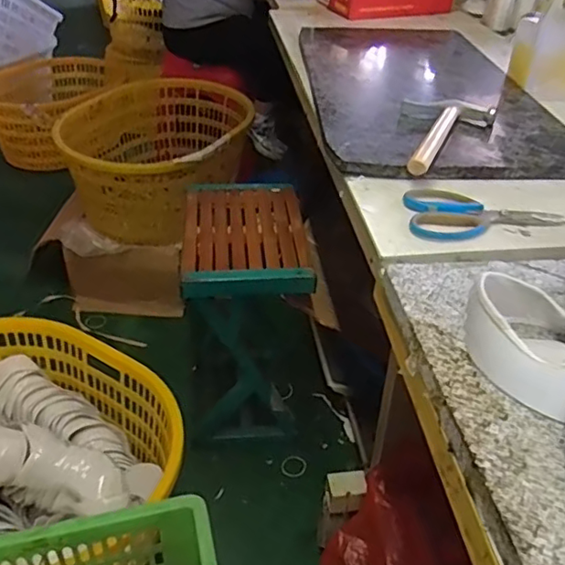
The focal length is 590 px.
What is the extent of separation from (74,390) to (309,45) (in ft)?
2.90

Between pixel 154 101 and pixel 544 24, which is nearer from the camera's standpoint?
pixel 544 24

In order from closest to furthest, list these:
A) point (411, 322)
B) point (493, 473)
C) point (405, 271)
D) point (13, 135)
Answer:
1. point (493, 473)
2. point (411, 322)
3. point (405, 271)
4. point (13, 135)

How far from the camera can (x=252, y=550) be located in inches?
48.32

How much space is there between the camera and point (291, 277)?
3.390 feet

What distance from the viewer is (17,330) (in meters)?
1.24

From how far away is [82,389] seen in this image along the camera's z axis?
4.058 feet

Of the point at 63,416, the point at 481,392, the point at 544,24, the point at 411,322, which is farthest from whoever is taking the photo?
the point at 63,416

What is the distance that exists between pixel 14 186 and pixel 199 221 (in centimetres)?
146.2

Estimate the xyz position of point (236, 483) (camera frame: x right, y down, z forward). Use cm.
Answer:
(-10.0, 43.6, 128.2)

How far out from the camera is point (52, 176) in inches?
92.39

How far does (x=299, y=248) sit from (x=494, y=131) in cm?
40.0

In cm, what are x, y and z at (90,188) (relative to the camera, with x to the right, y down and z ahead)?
(-57.3, -28.0, 176.7)

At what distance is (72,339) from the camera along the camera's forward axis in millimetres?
1238

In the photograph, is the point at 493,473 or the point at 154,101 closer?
the point at 493,473

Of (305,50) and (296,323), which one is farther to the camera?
(296,323)

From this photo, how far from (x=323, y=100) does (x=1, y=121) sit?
171.1 cm

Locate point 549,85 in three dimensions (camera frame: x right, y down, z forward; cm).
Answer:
(46.7, -34.4, 103.2)

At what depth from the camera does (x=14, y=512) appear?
109.4 cm

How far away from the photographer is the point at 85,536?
0.76 metres

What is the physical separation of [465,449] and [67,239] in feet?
4.54

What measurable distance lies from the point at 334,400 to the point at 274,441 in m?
0.19

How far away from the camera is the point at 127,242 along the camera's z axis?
1623 millimetres
